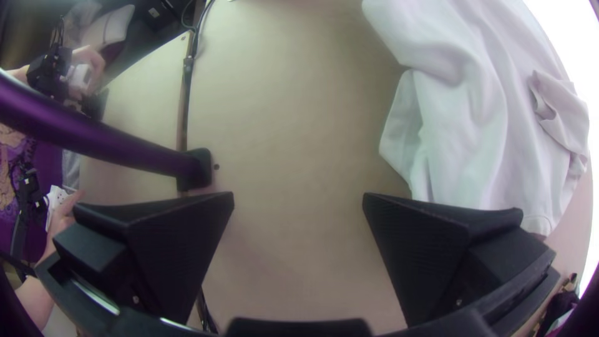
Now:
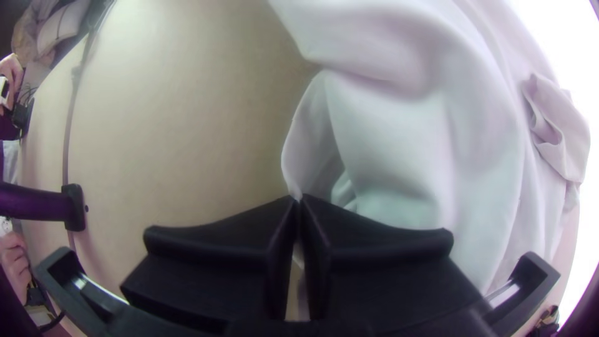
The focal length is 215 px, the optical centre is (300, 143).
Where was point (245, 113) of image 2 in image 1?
[363, 95]
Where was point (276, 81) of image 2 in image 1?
[378, 78]
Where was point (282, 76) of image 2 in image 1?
[381, 75]
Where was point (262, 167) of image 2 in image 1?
[377, 125]
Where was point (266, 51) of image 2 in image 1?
[368, 59]
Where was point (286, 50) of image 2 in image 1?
[380, 60]
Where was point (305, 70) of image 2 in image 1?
[393, 72]
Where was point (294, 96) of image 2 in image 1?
[389, 87]
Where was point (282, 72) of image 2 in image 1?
[381, 73]
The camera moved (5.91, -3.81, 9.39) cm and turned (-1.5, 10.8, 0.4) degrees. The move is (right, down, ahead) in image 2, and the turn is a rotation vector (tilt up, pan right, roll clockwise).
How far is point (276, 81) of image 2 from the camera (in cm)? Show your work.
Match in image 1: (378, 78)
Lens distortion: too large to triangulate
Estimated depth ≈ 13.6 cm
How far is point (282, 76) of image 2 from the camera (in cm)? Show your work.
Match in image 1: (381, 75)
Lens distortion: too large to triangulate
Estimated depth ≈ 13.7 cm
